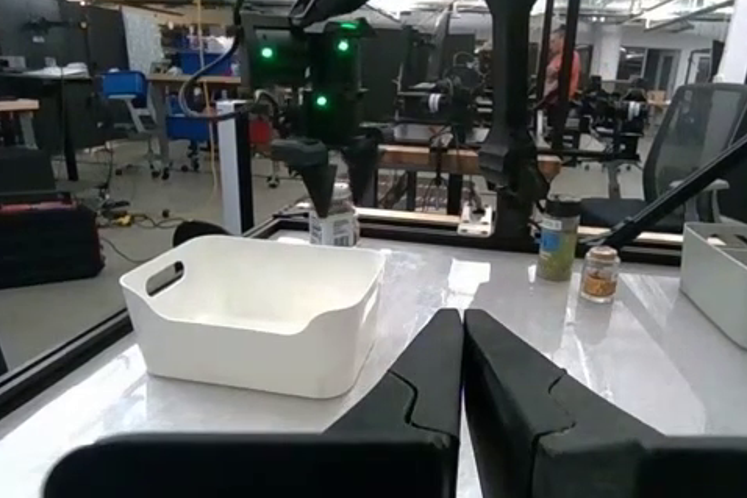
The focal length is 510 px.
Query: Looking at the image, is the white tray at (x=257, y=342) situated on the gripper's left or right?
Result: Left, that's it.
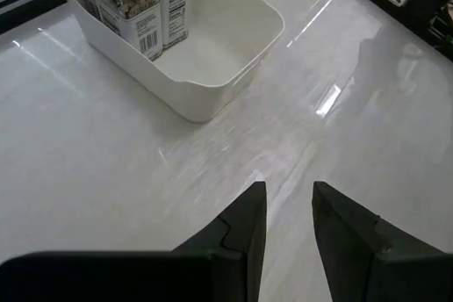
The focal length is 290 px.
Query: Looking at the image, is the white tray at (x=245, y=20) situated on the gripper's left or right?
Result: Left, that's it.
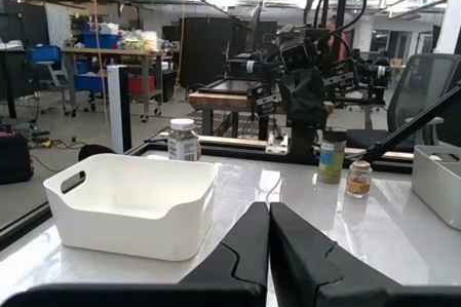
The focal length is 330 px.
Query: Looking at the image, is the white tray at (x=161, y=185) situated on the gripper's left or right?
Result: Left, that's it.
